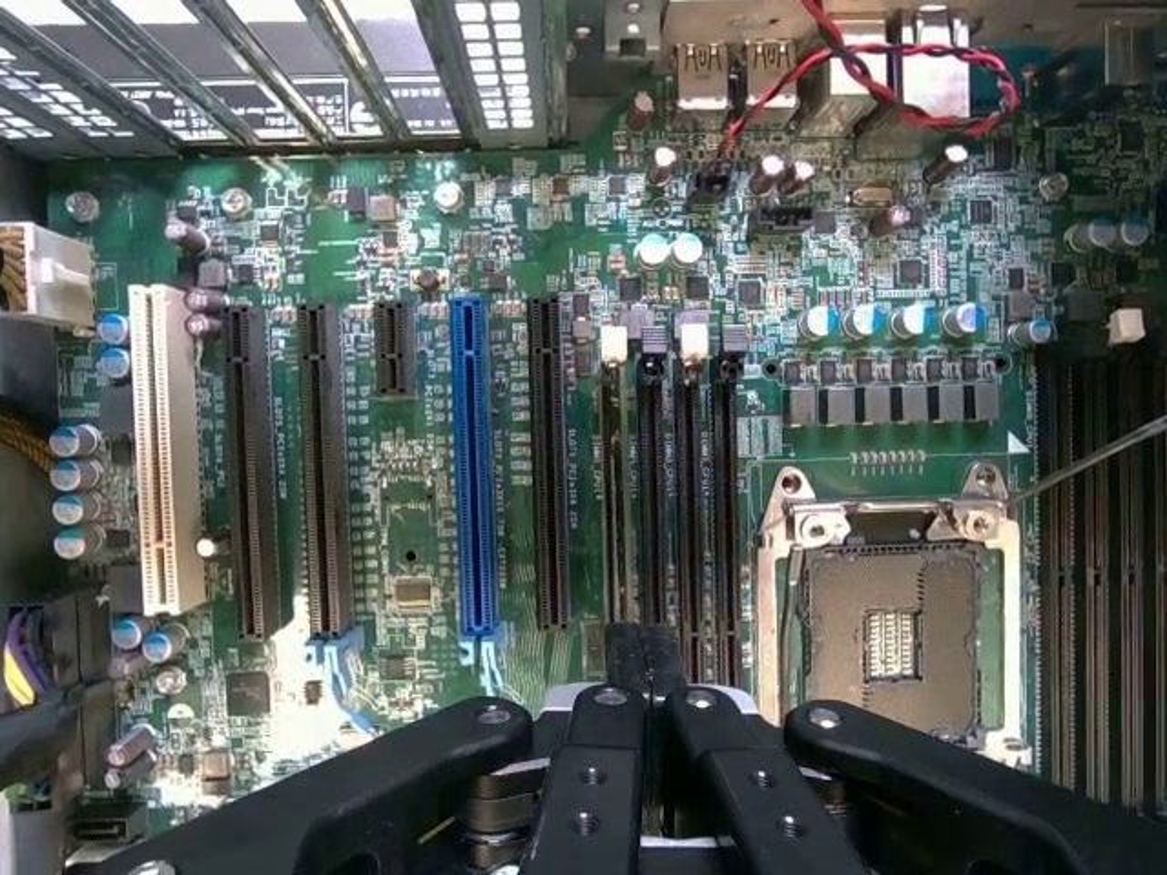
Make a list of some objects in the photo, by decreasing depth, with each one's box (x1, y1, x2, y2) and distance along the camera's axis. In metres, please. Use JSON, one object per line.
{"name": "green motherboard", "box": [51, 111, 1162, 828], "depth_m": 0.195}
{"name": "white plastic connector", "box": [1109, 308, 1145, 346], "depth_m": 0.186}
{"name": "white plastic connector", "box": [680, 323, 709, 365], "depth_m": 0.185}
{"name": "white plastic connector", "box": [129, 284, 208, 614], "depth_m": 0.185}
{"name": "white plastic connector", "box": [600, 324, 629, 365], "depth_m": 0.184}
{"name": "white plastic connector", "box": [0, 222, 95, 328], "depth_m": 0.178}

